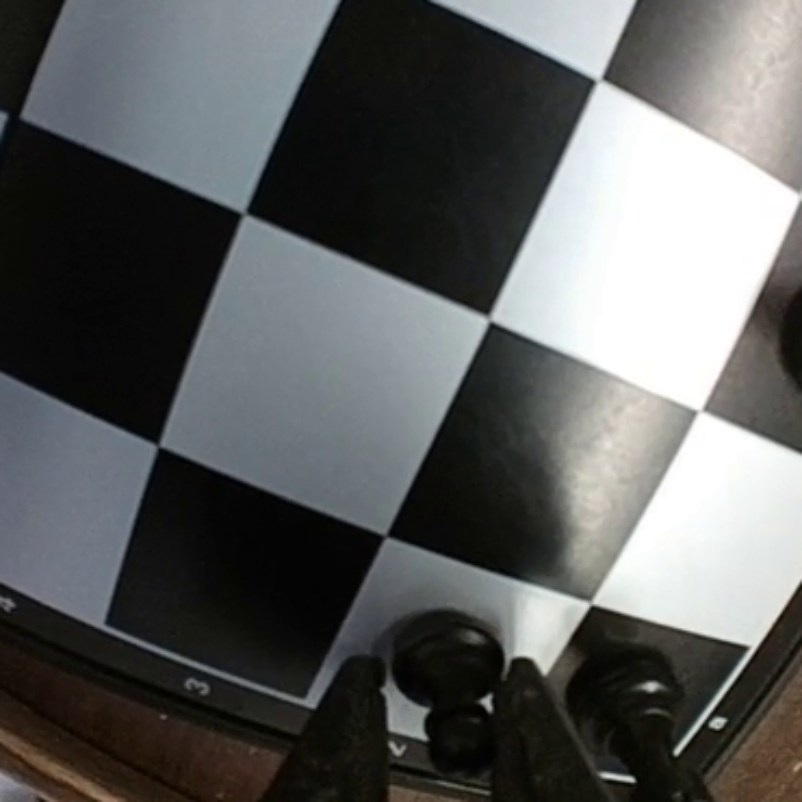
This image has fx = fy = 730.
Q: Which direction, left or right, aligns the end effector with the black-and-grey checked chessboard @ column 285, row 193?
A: Left
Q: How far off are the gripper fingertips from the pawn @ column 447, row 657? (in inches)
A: 0.4 inches
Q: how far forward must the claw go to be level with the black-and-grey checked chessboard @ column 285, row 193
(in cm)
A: 1.7 centimeters
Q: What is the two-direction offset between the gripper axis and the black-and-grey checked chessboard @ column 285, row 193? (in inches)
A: 0.7 inches left, 2.6 inches up
